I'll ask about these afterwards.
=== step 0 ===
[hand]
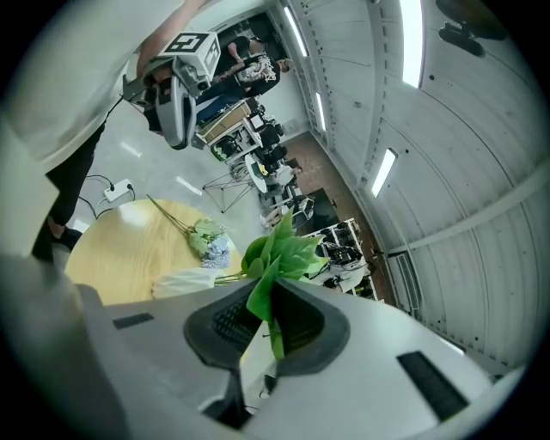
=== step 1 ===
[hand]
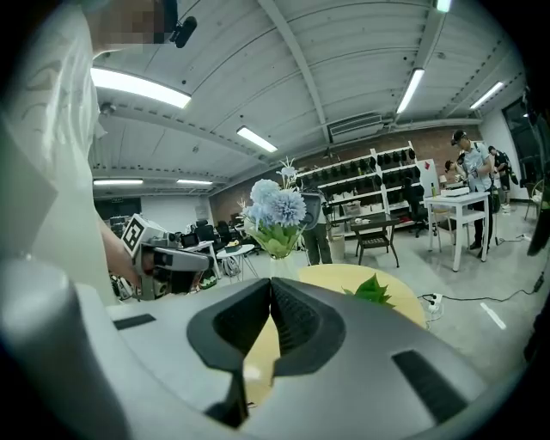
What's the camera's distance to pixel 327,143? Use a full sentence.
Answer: Pixel 327,143 sits 328cm from the camera.
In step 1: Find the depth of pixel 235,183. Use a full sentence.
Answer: The distance from the camera to pixel 235,183 is 485cm.
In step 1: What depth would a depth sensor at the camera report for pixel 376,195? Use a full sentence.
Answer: Measured from the camera, pixel 376,195 is 251cm away.
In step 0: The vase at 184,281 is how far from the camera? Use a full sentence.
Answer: Along the camera's viewing axis, the vase at 184,281 is 17cm out.
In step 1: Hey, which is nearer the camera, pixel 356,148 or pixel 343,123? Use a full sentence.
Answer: Between pixel 356,148 and pixel 343,123, the one more in the foreground is pixel 343,123.
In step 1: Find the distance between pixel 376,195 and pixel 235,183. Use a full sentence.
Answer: The Euclidean distance from pixel 376,195 to pixel 235,183 measures 455cm.
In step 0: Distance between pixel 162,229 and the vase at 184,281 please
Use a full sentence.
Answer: The distance of pixel 162,229 from the vase at 184,281 is about 22cm.
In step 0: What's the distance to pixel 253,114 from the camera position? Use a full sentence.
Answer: Relative to the camera, pixel 253,114 sits at a depth of 183cm.
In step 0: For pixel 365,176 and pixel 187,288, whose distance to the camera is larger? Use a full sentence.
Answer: Between pixel 365,176 and pixel 187,288, the greater distance from the camera belongs to pixel 365,176.
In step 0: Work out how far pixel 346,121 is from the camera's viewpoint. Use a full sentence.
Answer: The range from the camera to pixel 346,121 is 263cm.
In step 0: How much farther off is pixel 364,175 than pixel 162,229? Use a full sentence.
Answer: The difference in camera distance, pixel 364,175 minus pixel 162,229, is 254cm.
